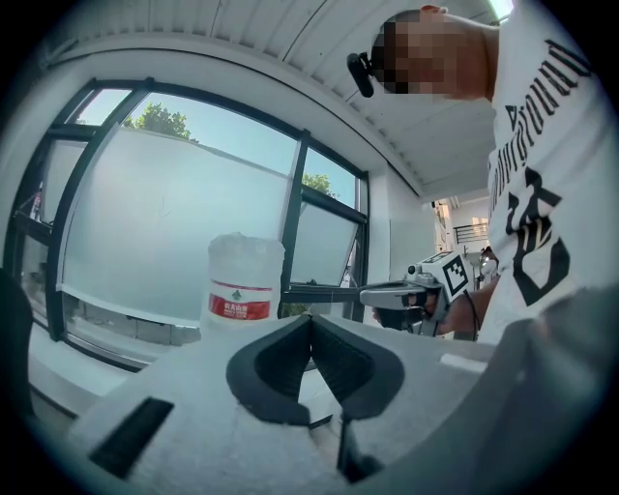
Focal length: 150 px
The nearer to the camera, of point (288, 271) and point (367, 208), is point (288, 271).
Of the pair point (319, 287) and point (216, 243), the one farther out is point (319, 287).
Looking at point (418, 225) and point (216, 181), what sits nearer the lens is point (216, 181).
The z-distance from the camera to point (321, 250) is 53.9 in.
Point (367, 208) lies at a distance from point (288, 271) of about 45.9 in.
